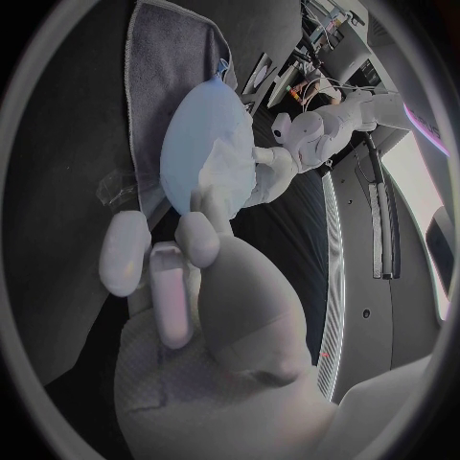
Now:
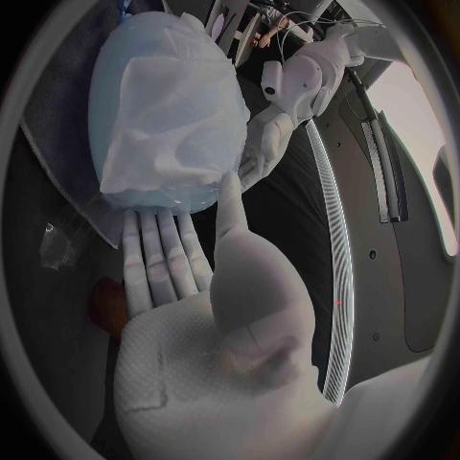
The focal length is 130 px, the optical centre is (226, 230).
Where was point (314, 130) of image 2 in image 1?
[330, 184]
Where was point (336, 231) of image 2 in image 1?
[334, 284]
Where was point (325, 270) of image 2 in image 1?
[317, 319]
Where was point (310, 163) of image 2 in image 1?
[320, 213]
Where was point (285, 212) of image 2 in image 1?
[288, 252]
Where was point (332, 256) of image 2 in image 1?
[326, 307]
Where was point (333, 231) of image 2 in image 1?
[331, 283]
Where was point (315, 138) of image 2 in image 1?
[329, 191]
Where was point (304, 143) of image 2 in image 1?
[318, 193]
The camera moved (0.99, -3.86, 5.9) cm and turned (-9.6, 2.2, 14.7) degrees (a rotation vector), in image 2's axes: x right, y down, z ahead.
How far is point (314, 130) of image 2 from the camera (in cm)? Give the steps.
In image 1: (330, 184)
Lens distortion: too large to triangulate
Estimated depth ≈ 184.2 cm
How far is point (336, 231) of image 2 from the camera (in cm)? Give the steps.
In image 1: (334, 284)
Lens distortion: too large to triangulate
Estimated depth ≈ 121.1 cm
